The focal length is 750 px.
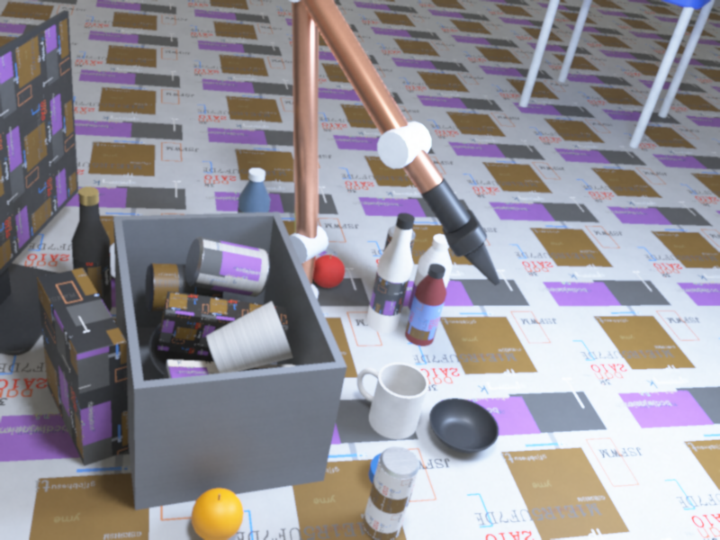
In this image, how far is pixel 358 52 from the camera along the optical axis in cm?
107.3

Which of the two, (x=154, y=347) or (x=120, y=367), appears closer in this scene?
(x=120, y=367)

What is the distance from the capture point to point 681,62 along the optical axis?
99.09 inches

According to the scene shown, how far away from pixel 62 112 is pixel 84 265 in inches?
11.65

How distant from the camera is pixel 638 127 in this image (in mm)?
2305

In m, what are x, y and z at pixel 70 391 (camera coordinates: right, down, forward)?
(-0.385, 0.162, 0.998)

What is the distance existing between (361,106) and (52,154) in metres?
1.123

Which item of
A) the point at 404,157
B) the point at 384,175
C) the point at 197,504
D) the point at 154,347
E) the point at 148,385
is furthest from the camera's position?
the point at 384,175

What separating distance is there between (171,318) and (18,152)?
0.400 m

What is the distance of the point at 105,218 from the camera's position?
154.0cm

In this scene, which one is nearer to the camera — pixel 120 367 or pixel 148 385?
pixel 148 385

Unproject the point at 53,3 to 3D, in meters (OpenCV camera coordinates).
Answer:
(-1.049, -0.914, 2.568)

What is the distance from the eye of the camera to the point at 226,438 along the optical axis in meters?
0.962

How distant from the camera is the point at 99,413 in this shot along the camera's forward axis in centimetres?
99.2

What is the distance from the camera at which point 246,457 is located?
0.995 meters

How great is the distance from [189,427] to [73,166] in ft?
2.301

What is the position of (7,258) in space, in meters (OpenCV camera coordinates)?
(-0.576, -0.018, 1.227)

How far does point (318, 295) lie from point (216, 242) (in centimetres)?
37.0

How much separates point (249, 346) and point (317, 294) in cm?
39.3

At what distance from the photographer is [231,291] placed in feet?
3.684

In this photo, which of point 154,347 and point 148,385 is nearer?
point 148,385

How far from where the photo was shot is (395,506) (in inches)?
38.02

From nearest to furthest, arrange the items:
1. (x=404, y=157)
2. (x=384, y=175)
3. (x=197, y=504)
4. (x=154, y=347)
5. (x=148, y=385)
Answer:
1. (x=148, y=385)
2. (x=197, y=504)
3. (x=404, y=157)
4. (x=154, y=347)
5. (x=384, y=175)
